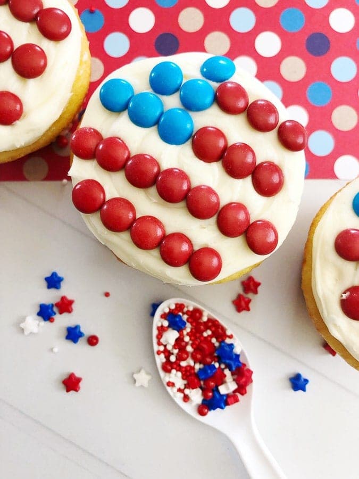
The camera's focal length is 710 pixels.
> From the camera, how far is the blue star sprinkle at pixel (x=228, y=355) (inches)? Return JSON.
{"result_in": 9.6}
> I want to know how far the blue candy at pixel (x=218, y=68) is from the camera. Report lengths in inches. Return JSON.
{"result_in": 8.7}
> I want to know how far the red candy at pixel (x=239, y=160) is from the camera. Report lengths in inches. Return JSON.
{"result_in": 8.5}
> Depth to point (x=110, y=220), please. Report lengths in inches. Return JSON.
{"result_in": 8.5}
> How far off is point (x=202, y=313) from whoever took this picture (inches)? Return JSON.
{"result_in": 9.7}
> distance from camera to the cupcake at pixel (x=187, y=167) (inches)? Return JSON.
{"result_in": 8.6}
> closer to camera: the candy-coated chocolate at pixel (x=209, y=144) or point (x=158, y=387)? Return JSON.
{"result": "candy-coated chocolate at pixel (x=209, y=144)"}
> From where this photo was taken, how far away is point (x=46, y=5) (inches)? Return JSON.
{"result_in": 8.9}
